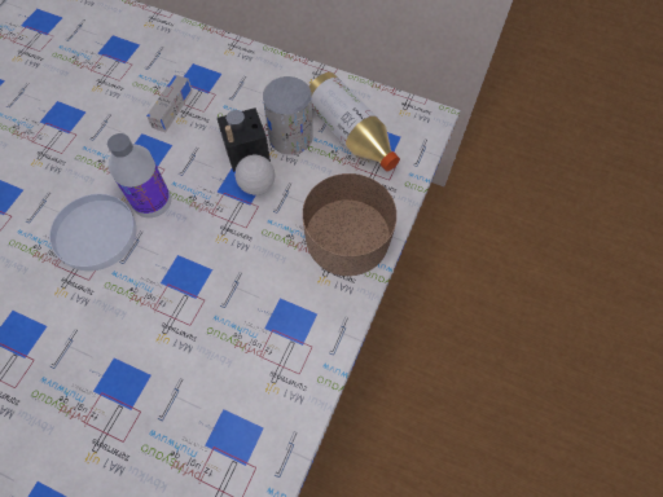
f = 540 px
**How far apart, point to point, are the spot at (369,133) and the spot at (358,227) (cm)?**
15

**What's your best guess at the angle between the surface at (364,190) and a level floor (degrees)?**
88

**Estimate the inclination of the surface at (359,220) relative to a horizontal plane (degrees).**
0

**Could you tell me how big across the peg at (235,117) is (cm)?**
3

